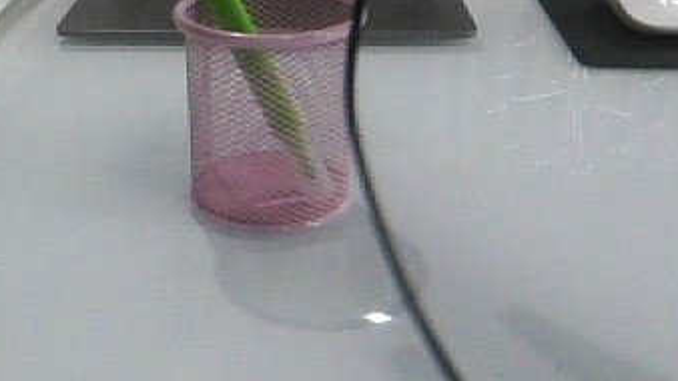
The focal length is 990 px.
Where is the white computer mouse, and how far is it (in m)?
(666, 7), 0.705 m
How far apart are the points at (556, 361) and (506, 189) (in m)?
0.142
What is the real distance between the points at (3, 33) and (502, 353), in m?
0.494
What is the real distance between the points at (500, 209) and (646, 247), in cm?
7.0
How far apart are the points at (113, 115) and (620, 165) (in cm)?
29.7
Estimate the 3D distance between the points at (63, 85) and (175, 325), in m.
0.286
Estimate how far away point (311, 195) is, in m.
0.458
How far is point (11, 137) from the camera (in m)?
0.569
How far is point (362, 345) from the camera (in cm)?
38.9
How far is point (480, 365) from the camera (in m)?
0.378
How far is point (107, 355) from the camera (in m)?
0.384
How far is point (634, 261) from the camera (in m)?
0.442
